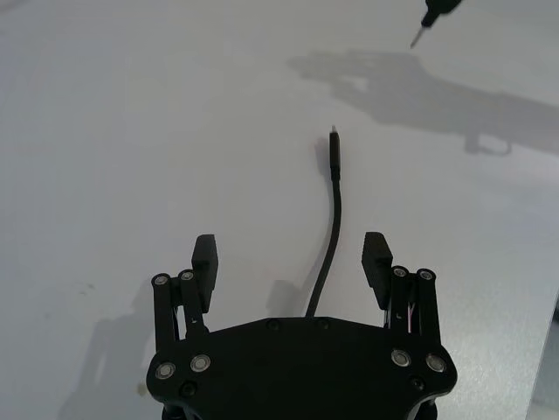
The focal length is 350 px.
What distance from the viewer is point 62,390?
18.5 cm

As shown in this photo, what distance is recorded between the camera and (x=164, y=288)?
14.0cm

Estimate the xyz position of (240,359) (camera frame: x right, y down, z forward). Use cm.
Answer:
(-1.1, 4.3, 10.0)

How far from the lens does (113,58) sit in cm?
30.9

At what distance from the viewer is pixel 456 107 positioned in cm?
30.2

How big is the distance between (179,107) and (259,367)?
0.786ft

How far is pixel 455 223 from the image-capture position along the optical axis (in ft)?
0.810

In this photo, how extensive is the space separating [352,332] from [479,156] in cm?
23.5

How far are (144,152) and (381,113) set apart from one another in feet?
0.642

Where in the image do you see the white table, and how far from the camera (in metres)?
(131, 132), 0.274 metres

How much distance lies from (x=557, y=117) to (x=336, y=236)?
0.255m

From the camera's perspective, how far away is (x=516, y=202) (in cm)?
26.0

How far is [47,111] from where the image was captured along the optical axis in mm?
280

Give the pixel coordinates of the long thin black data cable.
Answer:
(337, 201)

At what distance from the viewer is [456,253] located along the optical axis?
23.6cm

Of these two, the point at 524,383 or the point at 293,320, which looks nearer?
the point at 293,320

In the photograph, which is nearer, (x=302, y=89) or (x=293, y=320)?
(x=293, y=320)

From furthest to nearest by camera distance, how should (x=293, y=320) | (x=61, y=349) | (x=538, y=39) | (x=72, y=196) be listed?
(x=538, y=39) → (x=72, y=196) → (x=61, y=349) → (x=293, y=320)

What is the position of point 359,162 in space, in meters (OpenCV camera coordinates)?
(0.062, -0.038, 0.265)
